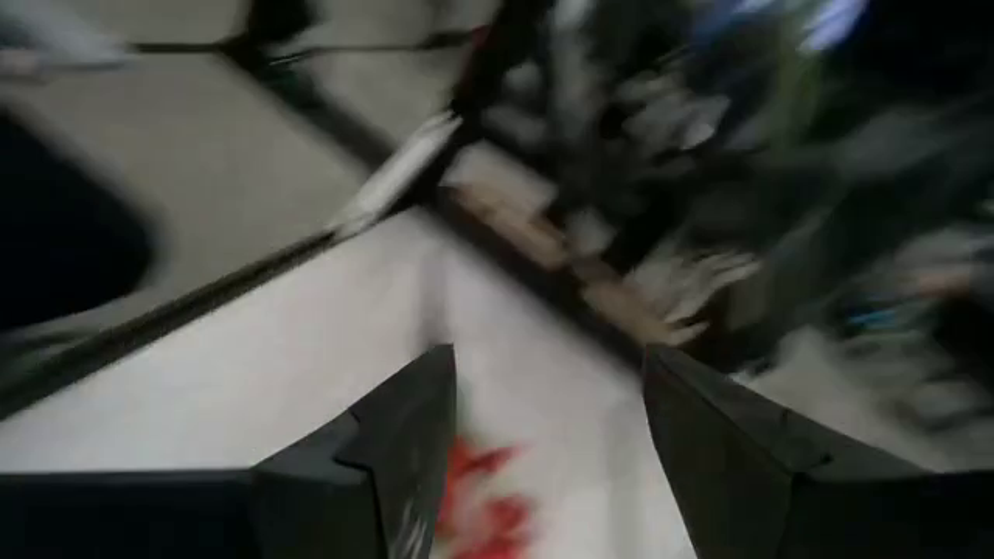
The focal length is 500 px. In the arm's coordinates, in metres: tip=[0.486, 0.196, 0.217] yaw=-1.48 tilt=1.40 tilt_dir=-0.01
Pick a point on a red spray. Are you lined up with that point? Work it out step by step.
Red spray: pixel (465, 482)
Where the gripper would land, going straight down: below the picture
Gap right in the picture ≈ 0.068 m
Gap up in the picture ≈ 0.112 m
Picture right, in the arm's axes = (cos(yaw), sin(yaw)) = (cos(-1.48), sin(-1.48)) = (0.091, -0.996)
Picture up, in the arm's axes = (-sin(yaw), cos(yaw)) = (0.996, 0.091)
Move = gap right × picture right + gap up × picture up = 0.068 × (0.091, -0.996) + 0.112 × (0.996, 0.091) = (0.118, -0.058) m
New position = tip + move = (0.486, 0.196) + (0.118, -0.058) = (0.604, 0.138) m
Length of the move = √(0.118² + (-0.058)²) = 0.131 m
Lined up (within 0.02 m)? 0.131 ≥ 0.02, so no
